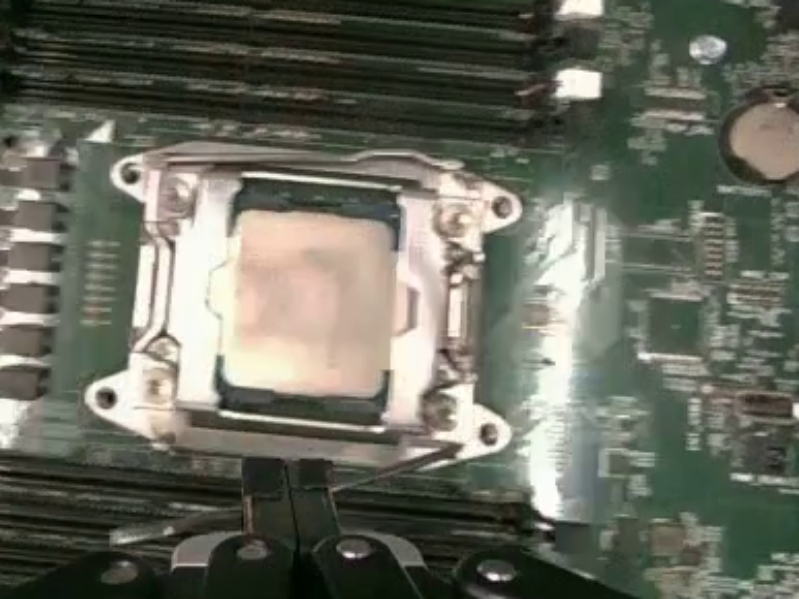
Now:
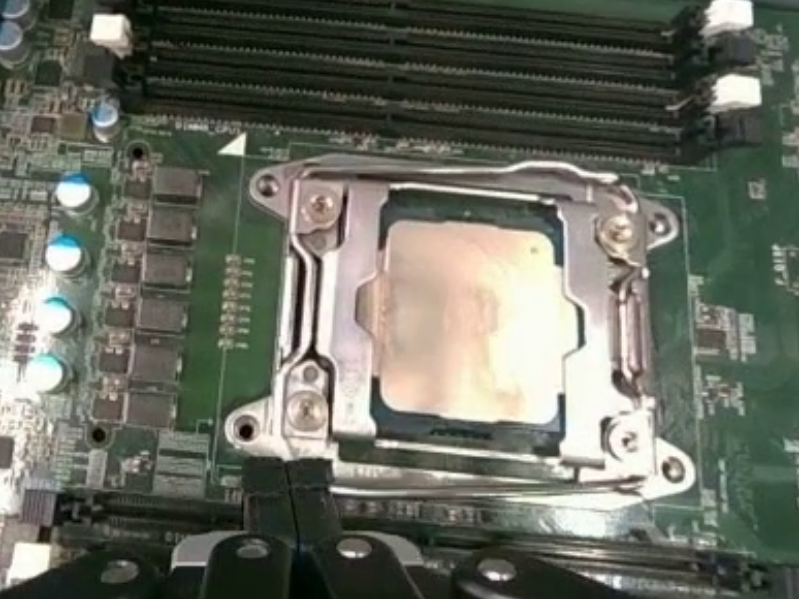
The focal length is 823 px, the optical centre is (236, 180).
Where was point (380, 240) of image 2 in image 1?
[231, 228]
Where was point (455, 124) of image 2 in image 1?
[313, 110]
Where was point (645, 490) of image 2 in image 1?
[461, 452]
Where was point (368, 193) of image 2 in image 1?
[221, 182]
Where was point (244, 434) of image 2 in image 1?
[103, 404]
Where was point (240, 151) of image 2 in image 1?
[106, 138]
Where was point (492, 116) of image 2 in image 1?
[348, 102]
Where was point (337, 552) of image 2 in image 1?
on the gripper
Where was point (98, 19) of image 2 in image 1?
out of view
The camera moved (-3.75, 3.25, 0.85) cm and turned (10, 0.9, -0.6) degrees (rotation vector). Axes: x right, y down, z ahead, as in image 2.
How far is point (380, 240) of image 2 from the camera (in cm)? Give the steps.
In image 1: (231, 228)
Lens distortion: small
With the camera's turn undone = (231, 228) rotated by (-10, -0.9, 0.6) degrees = (216, 375)
Disparity in x = 216 − 380 = -164 px
Pixels from centre = 216 − 236 = -20 px
Depth = (focal length × move right − pixels from centre × move ahead) ÷ disparity = (823 × (-3.75) − (-20) × 0.85) ÷ (-164) = (-3086.25 − (-17)) ÷ (-164) = -3069.25 ÷ (-164) = 18.7 cm
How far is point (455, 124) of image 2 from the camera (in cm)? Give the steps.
In image 1: (313, 110)
Lens distortion: small
With the camera's turn undone = (313, 110) rotated by (-10, -0.9, 0.6) degrees = (300, 255)
Disparity in x = 300 − 455 = -155 px
Pixels from centre = 300 − 236 = 64 px
Depth = (focal length × move right − pixels from centre × move ahead) ÷ disparity = (823 × (-3.75) − 64 × 0.85) ÷ (-155) = (-3086.25 − 54.4) ÷ (-155) = -3140.65 ÷ (-155) = 20.3 cm
